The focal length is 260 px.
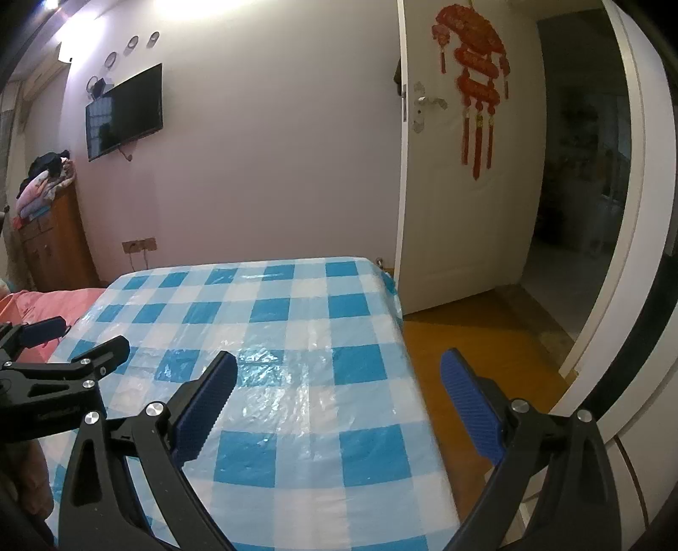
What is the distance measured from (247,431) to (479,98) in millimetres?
1354

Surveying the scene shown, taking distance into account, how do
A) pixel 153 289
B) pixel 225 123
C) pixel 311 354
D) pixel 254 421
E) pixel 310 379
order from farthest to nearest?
pixel 225 123 → pixel 153 289 → pixel 311 354 → pixel 310 379 → pixel 254 421

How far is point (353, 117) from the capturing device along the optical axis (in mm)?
1141

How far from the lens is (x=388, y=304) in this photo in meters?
0.379

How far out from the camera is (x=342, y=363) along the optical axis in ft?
0.921

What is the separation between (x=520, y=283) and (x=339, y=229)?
4.448ft

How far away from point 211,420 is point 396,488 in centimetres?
16.6

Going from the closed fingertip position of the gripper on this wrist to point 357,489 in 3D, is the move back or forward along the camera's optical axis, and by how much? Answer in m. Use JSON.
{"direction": "forward", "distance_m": 0.030}

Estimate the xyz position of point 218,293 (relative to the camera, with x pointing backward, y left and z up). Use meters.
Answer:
(-0.405, 0.208, -0.021)

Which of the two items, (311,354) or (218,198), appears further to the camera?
(218,198)

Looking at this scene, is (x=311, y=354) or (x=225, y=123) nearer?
(x=311, y=354)

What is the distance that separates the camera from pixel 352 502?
0.149 metres

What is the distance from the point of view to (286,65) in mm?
966

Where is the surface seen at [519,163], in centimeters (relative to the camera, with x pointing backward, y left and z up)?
(-107.6, -96.6, 64.4)

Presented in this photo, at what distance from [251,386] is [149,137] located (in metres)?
1.646

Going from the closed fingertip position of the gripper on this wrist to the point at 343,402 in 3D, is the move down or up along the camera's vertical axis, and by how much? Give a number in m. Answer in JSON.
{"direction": "down", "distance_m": 0.082}

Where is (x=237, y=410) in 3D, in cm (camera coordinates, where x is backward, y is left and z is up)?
(-22.3, 10.5, -12.9)

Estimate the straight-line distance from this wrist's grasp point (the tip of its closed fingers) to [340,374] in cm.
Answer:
15.2

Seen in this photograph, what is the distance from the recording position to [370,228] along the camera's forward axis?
1469 mm

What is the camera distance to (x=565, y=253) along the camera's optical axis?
2.091 metres

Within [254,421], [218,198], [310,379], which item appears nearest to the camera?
[254,421]

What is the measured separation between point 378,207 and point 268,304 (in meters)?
1.164

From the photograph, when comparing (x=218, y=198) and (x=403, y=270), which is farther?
(x=218, y=198)

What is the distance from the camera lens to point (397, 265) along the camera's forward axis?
3.762 ft

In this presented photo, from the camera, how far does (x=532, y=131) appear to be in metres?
0.995

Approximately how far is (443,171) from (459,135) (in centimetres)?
18.5

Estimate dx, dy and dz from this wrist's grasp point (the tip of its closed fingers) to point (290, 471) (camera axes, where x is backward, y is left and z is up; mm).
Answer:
(-43, 45, -122)
